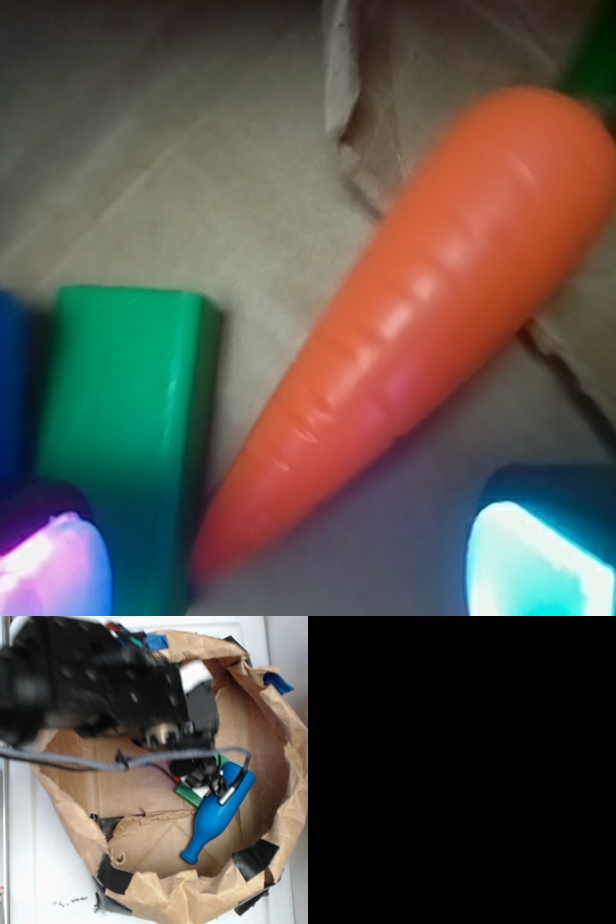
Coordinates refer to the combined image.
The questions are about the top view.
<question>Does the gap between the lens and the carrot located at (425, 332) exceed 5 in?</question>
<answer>No</answer>
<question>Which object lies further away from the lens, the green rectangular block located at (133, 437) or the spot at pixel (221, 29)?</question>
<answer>The spot at pixel (221, 29)</answer>
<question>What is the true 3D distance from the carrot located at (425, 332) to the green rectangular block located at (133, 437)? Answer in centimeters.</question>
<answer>5.5 cm</answer>
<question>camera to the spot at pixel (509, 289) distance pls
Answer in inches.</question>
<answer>3.2 in</answer>
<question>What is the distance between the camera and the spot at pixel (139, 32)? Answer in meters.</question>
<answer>0.104 m</answer>
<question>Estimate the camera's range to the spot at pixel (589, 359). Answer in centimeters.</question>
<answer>9.9 cm</answer>
